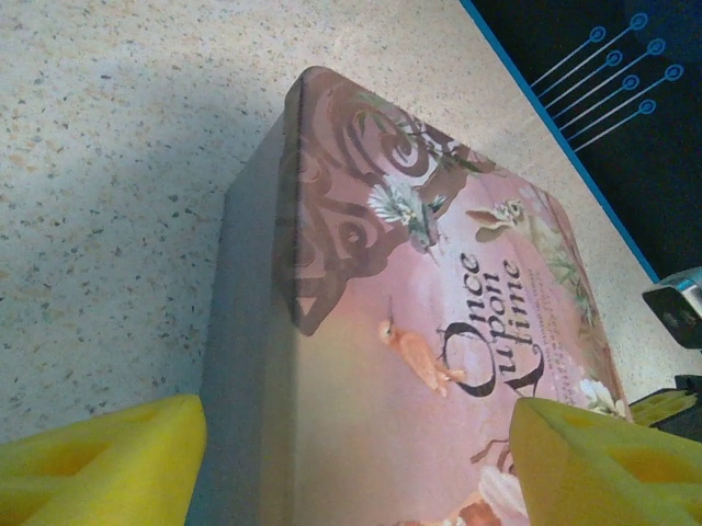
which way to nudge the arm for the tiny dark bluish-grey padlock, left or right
right
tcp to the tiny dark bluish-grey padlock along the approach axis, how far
14.1 centimeters
